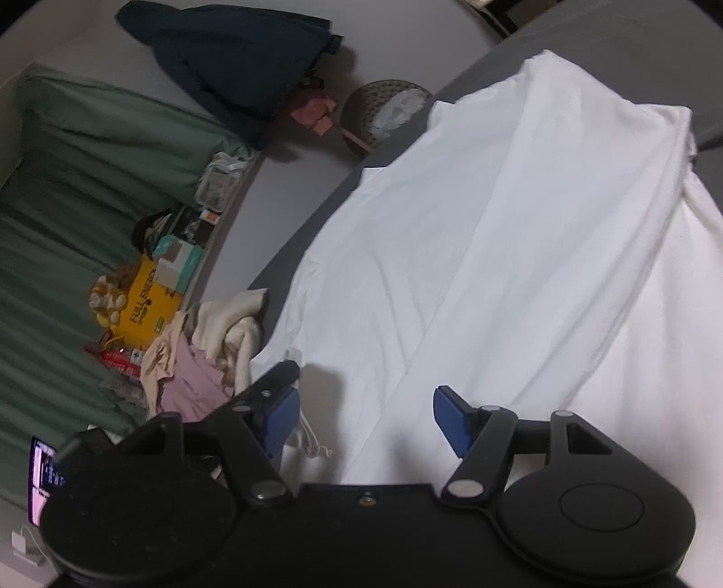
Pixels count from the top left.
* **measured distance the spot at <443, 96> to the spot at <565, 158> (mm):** 278
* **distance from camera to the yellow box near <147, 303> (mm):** 1131
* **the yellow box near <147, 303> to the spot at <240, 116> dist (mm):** 823
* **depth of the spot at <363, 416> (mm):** 255
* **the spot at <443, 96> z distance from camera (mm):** 377
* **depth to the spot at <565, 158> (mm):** 178
